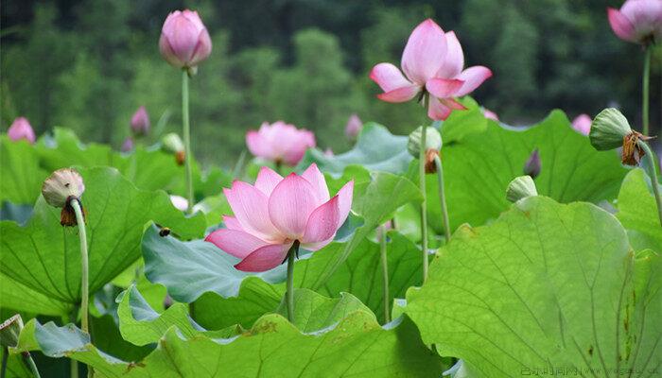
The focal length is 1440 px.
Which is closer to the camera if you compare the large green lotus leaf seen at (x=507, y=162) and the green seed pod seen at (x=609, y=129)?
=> The green seed pod
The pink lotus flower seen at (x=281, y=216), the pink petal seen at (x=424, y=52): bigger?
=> The pink lotus flower
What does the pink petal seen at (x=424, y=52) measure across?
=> 5 centimetres
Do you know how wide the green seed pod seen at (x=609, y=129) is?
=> 5 centimetres
